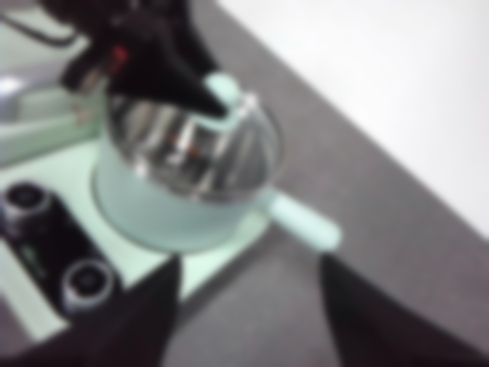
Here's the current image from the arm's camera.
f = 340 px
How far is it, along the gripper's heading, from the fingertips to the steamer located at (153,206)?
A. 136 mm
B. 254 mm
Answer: A.
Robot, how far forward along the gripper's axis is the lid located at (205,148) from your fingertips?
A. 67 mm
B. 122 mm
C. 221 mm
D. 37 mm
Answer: C.
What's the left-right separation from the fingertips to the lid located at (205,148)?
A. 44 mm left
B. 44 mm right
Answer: A.
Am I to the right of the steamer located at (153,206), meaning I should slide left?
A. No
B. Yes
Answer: B.
